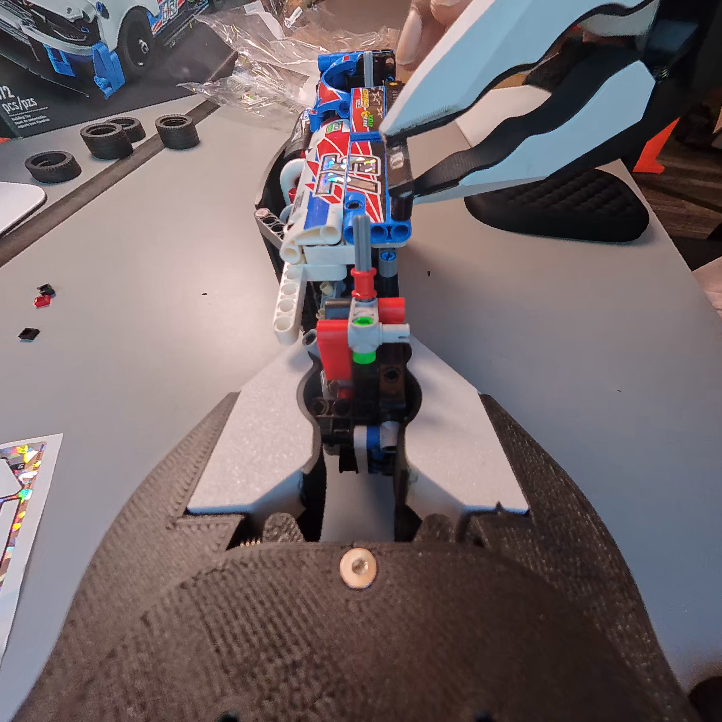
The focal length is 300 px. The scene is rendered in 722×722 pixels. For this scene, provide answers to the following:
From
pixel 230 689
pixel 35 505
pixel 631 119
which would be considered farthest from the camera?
pixel 35 505

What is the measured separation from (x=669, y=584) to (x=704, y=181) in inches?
123.04

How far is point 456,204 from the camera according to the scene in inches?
13.09

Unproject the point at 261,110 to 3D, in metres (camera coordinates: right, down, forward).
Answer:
(-0.138, -0.346, 0.419)

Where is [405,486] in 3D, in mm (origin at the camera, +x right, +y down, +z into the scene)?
(11, 30, 73)

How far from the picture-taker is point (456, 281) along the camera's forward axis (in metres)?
0.26

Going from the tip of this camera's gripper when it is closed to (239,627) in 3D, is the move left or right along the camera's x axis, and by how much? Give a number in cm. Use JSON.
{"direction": "left", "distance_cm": 1.8}

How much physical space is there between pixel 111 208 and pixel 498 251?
37.7 centimetres

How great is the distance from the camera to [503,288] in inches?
10.24

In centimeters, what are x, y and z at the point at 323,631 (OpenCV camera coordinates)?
(-0.5, 3.9, 4.3)

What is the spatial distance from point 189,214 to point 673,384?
1.398ft

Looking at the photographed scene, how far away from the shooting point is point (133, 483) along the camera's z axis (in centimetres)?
15.8

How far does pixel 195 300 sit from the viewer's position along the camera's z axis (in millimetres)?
233

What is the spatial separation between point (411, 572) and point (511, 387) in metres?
0.18

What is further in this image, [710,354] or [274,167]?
[710,354]

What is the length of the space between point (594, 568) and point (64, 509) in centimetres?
21.5

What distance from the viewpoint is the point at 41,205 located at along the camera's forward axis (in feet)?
0.96

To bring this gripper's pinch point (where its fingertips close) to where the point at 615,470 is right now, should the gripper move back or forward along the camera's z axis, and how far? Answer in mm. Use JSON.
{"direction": "forward", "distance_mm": 23}

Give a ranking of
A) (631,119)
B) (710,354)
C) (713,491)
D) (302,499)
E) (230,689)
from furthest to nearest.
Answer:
(710,354) → (713,491) → (631,119) → (302,499) → (230,689)

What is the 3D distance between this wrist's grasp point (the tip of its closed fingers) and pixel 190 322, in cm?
14.3

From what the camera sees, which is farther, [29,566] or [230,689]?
[29,566]

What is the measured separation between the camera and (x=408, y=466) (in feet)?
0.23

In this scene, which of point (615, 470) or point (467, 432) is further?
point (615, 470)

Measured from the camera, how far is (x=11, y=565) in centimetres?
13.6

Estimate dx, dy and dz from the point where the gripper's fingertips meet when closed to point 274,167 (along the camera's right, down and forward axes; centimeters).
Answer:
(-4.4, -8.3, 0.1)

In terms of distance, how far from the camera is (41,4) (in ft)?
1.07

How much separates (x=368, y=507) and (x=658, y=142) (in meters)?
2.99
